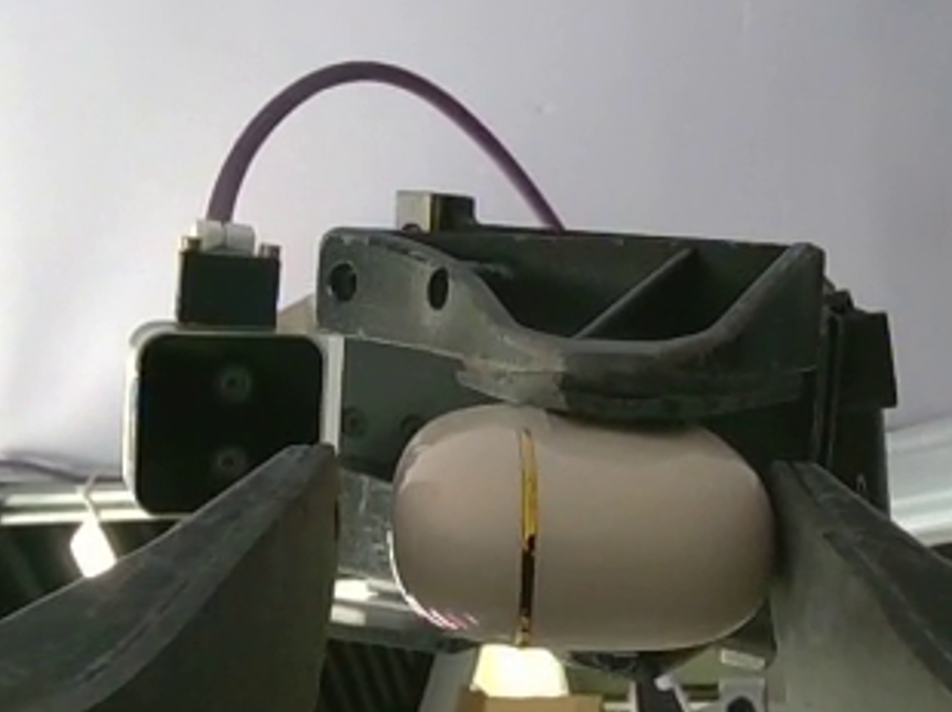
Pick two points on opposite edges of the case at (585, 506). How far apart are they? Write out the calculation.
Real size ≈ 2.6 cm
Endpoints: (566, 655), (596, 424)
Size in the image = sqrt((596 - 566)^2 + (655 - 424)^2) = 233 px
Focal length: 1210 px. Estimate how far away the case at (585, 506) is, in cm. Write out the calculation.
Distance = focal length * real size / size in the image = 1210 * 2.6 / 233 = 13.5 cm
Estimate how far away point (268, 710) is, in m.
0.114
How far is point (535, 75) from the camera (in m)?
0.704
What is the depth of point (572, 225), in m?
0.761
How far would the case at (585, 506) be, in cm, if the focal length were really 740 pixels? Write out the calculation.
Distance = focal length * real size / size in the image = 740 * 2.6 / 233 = 8.3 cm
